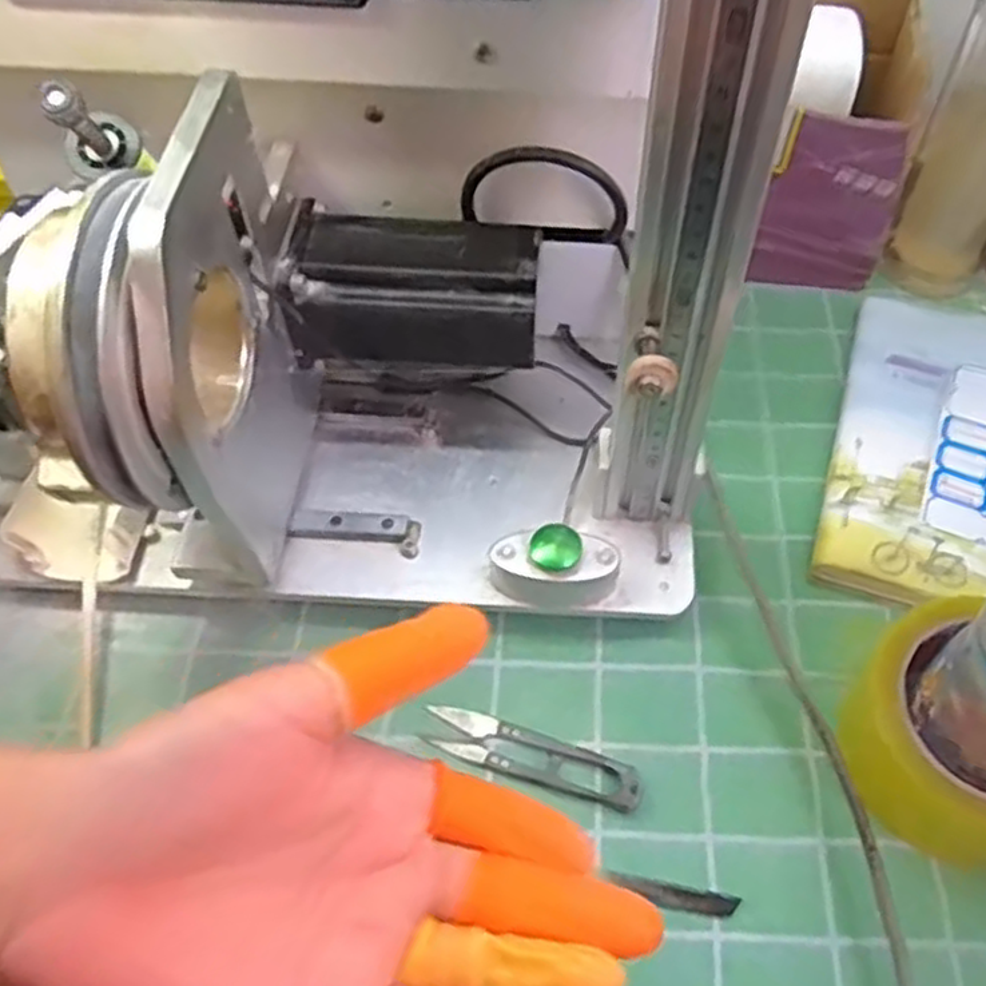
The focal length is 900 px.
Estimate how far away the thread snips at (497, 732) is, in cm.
39.7
